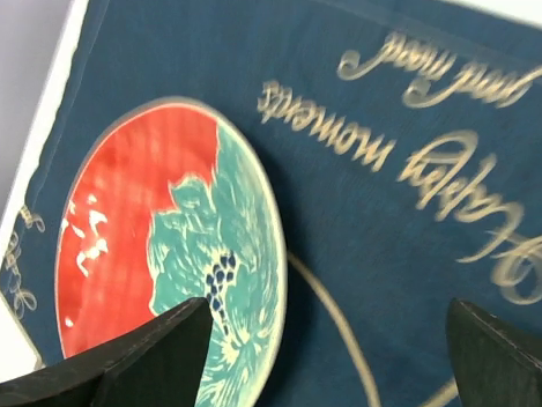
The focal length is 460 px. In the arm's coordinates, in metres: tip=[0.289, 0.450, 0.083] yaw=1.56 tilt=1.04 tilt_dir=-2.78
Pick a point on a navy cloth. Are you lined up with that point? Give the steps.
Navy cloth: pixel (526, 189)
Where the gripper would land if lowered straight down: (412, 299)
Gap right in the picture: about 0.052 m
Gap up in the picture: about 0.046 m
Picture right, in the arm's axes = (cos(yaw), sin(yaw)) = (cos(1.56), sin(1.56)) = (0.011, 1.000)
Picture up, in the arm's axes = (-sin(yaw), cos(yaw)) = (-1.000, 0.011)
Move = gap right * picture right + gap up * picture up = 0.052 * (0.011, 1.000) + 0.046 * (-1.000, 0.011) = (-0.045, 0.053) m
Target = tip + move = (0.289, 0.450) + (-0.045, 0.053) = (0.244, 0.503) m
Distance to move = sqrt((-0.045)^2 + 0.053^2) = 0.070 m
Lined up (within 0.02 m)? 0.070 >= 0.02, so no
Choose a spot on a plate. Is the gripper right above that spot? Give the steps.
Plate: pixel (171, 220)
Where the gripper would land if lowered straight down: (412, 299)
Gap right in the picture: about -0.160 m
Gap up in the picture: about 0.047 m
Picture right, in the arm's axes = (cos(yaw), sin(yaw)) = (cos(1.56), sin(1.56)) = (0.011, 1.000)
Picture up, in the arm's axes = (-sin(yaw), cos(yaw)) = (-1.000, 0.011)
Move = gap right * picture right + gap up * picture up = -0.160 * (0.011, 1.000) + 0.047 * (-1.000, 0.011) = (-0.049, -0.159) m
Target = tip + move = (0.289, 0.450) + (-0.049, -0.159) = (0.240, 0.291) m
Distance to move = sqrt((-0.049)^2 + (-0.159)^2) = 0.166 m
Lined up (within 0.02 m)? 0.166 >= 0.02, so no
